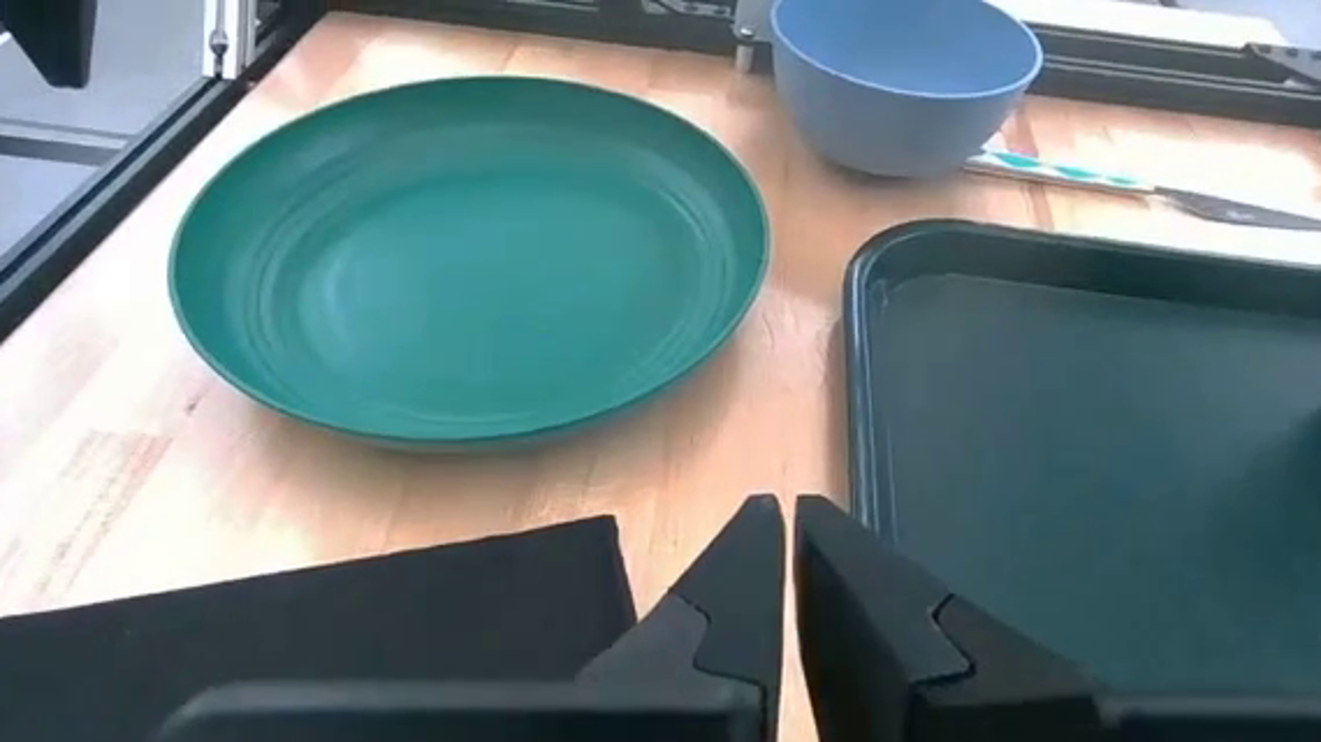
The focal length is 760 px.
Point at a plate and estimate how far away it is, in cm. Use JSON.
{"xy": [466, 244], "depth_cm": 36.7}
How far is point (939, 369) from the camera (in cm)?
34.2
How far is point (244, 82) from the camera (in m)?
0.45
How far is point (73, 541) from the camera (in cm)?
25.5
